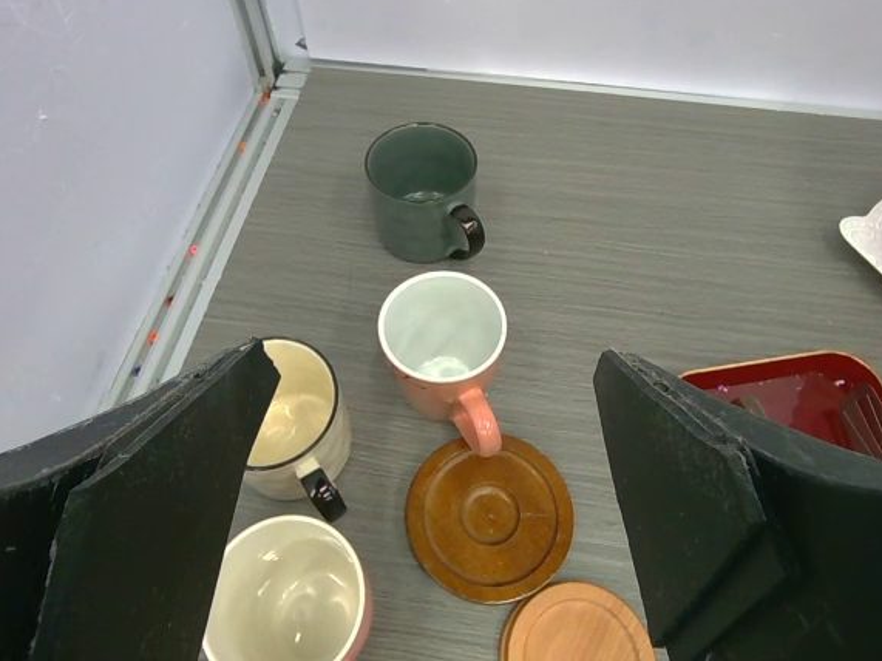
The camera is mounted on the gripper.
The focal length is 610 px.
sideways offset the dark green mug at <420, 166> vs gripper
(in centimeters) Count left as positive. Answer: 1.5
Fingertip proximity: the dark red tray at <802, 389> or the cream mug at <314, 451>? Answer: cream mug
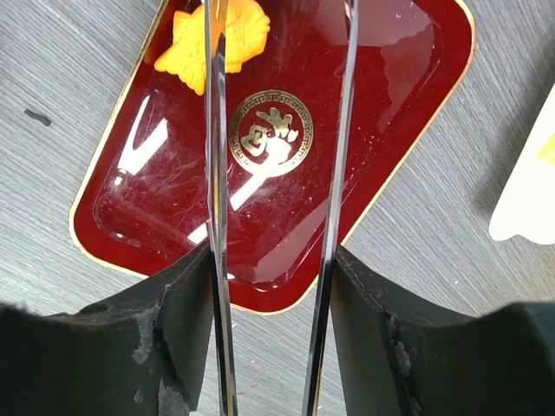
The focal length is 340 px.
sideways offset the dark red tray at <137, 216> vs gripper
(in centimeters) Use signs: + is left. Answer: 9.0
